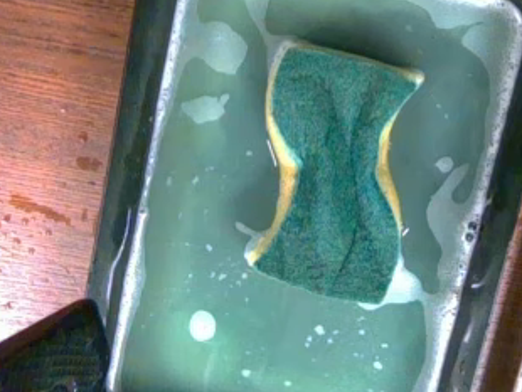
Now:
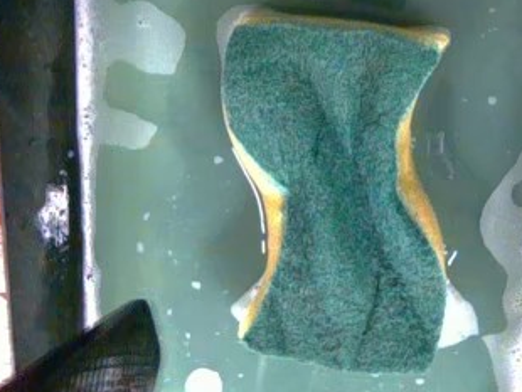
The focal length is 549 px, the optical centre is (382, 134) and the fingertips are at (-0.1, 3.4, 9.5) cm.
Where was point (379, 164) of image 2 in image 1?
[367, 152]
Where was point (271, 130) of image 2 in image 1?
[301, 119]
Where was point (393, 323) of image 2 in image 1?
[360, 266]
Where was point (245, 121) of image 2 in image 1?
[284, 111]
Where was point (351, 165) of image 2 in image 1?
[347, 152]
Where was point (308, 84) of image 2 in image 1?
[329, 93]
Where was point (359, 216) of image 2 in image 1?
[348, 187]
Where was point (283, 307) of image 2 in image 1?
[286, 244]
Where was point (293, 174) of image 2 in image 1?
[310, 150]
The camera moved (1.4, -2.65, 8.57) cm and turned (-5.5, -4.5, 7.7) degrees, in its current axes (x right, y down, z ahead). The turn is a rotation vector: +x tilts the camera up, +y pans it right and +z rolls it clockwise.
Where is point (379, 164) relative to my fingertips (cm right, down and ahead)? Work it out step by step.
Same point in image 1: (367, 152)
Lens distortion: small
Without the rotation = (367, 152) rotated by (5.5, 4.5, -7.7) degrees = (409, 98)
Parallax in y = 98 − 164 = -66 px
Pixels from centre = 98 − 134 = -36 px
Depth = (focal length × move down − pixels from centre × move ahead) / parallax = (549 × (-2.65) − (-36) × 8.57) / (-66) = (-1454.85 − (-308.52)) / (-66) = -1146.33 / (-66) = 17.4 cm
Right of the camera = (x − centre x) × depth / focal length = (379 − 382) × 17.4 / 549 = -0.1 cm
Down from the camera = (y − centre y) × depth / focal length = (164 − 134) × 17.4 / 549 = 1.0 cm
From the fingertips = (right, down, depth) − fingertips = (-0.1, 1.0, 17.4) − (-0.1, 3.4, 9.5) = (0.0, -2.4, 7.9) cm
Between the fingers? no
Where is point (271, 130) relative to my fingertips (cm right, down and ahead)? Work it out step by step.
Same point in image 1: (301, 119)
Lens distortion: small
Without the rotation = (301, 119) rotated by (5.5, 4.5, -7.7) degrees = (339, 75)
Parallax in x = 339 − 271 = 68 px
Pixels from centre = 339 − 382 = -43 px
Depth = (focal length × move right − pixels from centre × move ahead) / parallax = (549 × 1.4 − (-43) × 8.57) / 68 = (768.6 − (-368.51)) / 68 = 1137.11 / 68 = 16.7 cm
Right of the camera = (x − centre x) × depth / focal length = (271 − 382) × 16.7 / 549 = -3.4 cm
Down from the camera = (y − centre y) × depth / focal length = (130 − 134) × 16.7 / 549 = -0.1 cm
From the fingertips = (right, down, depth) − fingertips = (-3.4, -0.1, 16.7) − (-0.1, 3.4, 9.5) = (-3.3, -3.5, 7.2) cm
Between the fingers? no
